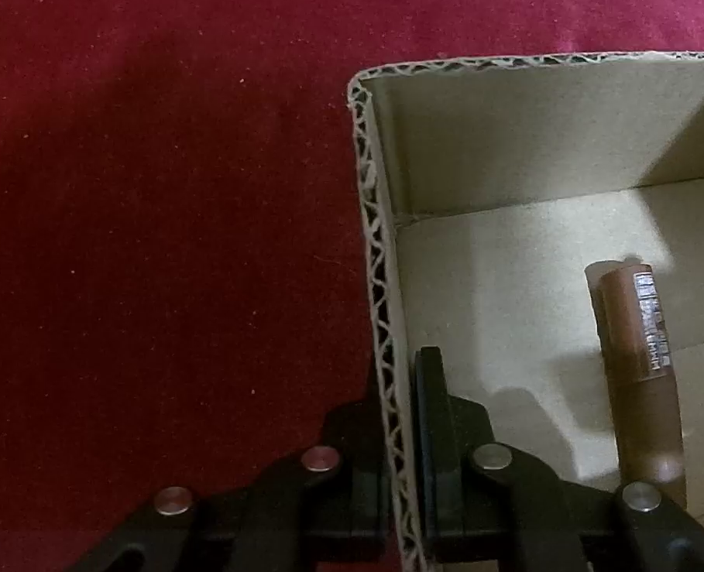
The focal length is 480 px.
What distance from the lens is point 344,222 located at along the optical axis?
143 mm

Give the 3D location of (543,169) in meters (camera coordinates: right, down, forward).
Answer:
(0.051, -0.031, 0.117)

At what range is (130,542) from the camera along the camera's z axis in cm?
6.4

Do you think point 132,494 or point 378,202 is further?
point 132,494

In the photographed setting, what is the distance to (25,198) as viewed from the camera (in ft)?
0.519

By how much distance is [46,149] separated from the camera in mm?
163

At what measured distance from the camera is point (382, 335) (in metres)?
0.074

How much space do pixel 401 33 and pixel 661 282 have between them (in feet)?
0.418

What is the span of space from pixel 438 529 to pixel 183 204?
0.124m

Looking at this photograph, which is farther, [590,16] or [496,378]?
[590,16]

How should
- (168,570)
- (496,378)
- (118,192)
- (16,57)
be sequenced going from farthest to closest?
(16,57) → (118,192) → (496,378) → (168,570)

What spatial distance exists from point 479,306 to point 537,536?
7.8 cm

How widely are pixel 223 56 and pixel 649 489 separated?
18.7 centimetres

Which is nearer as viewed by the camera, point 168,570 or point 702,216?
point 168,570

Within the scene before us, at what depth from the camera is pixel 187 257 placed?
0.145m

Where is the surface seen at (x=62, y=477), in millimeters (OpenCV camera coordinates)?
(-99, 66, 131)

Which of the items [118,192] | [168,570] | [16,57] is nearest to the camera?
[168,570]

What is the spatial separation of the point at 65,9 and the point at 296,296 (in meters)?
0.206

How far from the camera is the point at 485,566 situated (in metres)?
0.113

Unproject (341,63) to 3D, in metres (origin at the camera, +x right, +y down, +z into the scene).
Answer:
(-0.005, -0.079, 0.158)

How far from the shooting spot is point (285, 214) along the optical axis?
0.145 metres

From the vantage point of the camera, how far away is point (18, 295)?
5.83 inches

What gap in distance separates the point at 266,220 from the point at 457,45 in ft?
0.309
